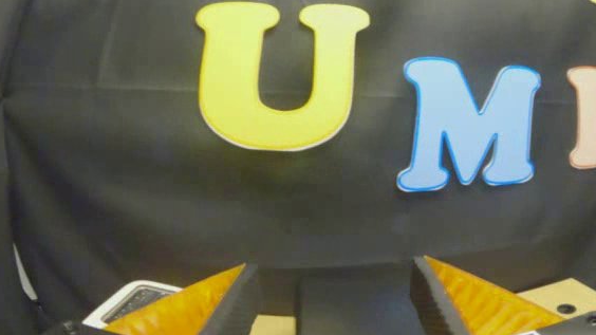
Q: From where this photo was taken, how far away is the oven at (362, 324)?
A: Looks like 44.6 centimetres.
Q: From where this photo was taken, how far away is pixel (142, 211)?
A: Looks like 68.5 centimetres.
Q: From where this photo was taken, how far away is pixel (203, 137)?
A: Looks like 65.0 centimetres.
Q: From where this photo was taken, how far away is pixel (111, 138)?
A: Looks like 64.8 centimetres.
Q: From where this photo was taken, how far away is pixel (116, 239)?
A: Looks like 70.5 centimetres.
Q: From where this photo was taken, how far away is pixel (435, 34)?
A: Looks like 62.6 centimetres.
